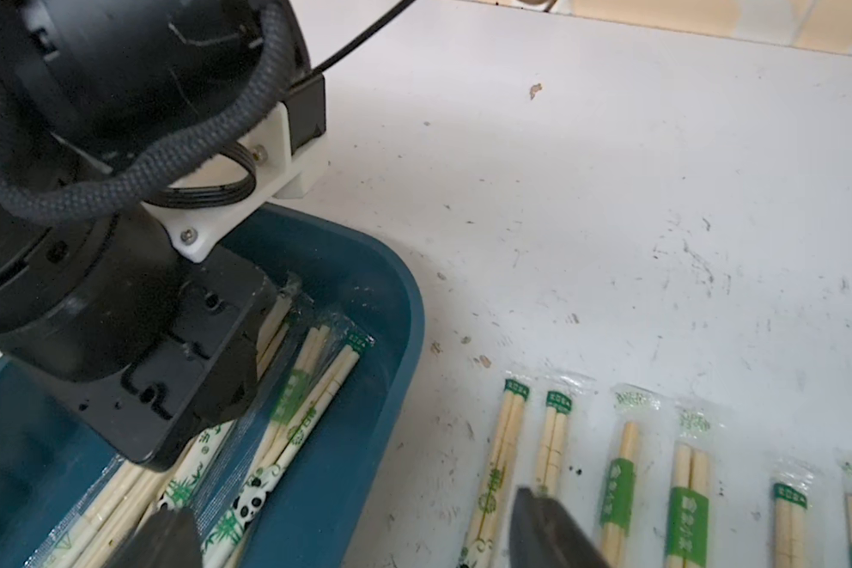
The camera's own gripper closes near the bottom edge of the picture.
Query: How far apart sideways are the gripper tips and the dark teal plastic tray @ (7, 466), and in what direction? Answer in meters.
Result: Left 0.153 m.
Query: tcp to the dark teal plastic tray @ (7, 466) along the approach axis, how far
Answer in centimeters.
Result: Roughly 12.1 cm.
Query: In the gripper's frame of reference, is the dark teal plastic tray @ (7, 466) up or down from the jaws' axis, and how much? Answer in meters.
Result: Down 0.123 m.
